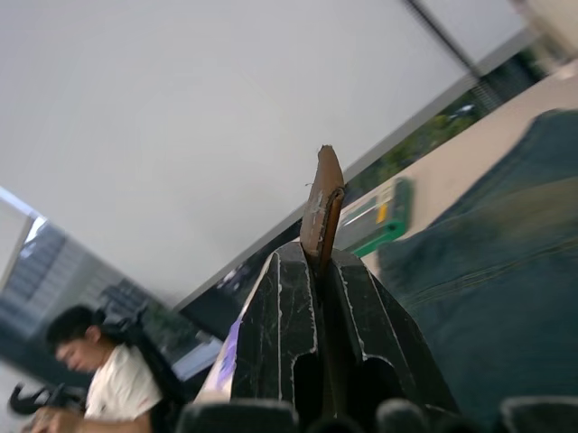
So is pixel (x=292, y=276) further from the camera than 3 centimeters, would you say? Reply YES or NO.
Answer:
YES
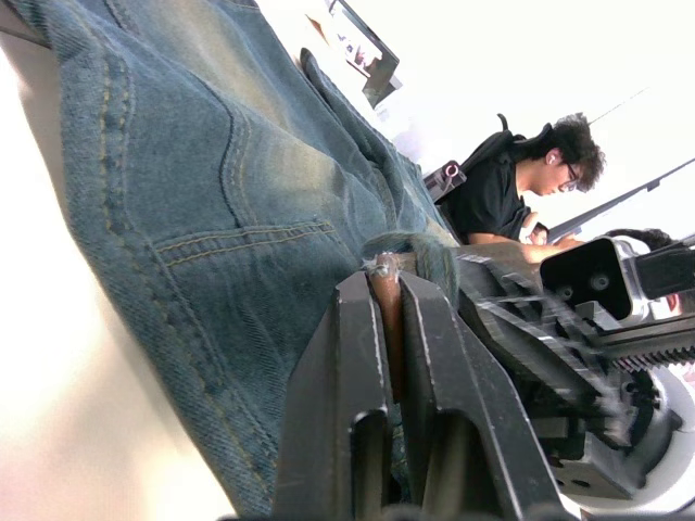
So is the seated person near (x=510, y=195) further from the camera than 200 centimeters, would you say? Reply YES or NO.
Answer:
NO
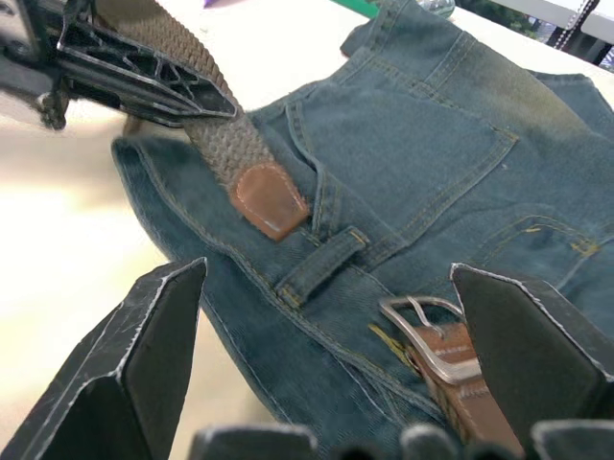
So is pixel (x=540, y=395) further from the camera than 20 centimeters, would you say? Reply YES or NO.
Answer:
NO
